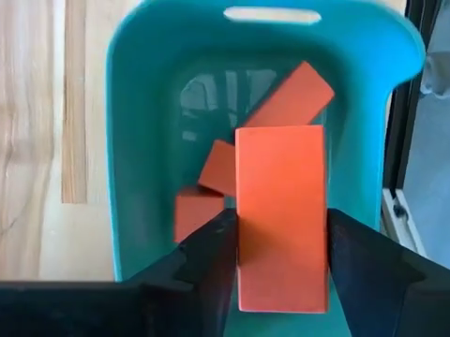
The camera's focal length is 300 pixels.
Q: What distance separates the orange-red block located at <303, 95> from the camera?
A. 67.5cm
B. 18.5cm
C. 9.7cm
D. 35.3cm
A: B. 18.5cm
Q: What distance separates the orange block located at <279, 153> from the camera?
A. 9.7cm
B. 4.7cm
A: A. 9.7cm
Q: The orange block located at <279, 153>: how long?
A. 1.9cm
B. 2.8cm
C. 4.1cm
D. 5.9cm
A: D. 5.9cm
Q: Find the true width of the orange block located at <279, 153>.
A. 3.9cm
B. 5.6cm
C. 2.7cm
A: C. 2.7cm
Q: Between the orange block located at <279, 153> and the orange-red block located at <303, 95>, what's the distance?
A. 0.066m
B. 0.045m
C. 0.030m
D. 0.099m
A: D. 0.099m
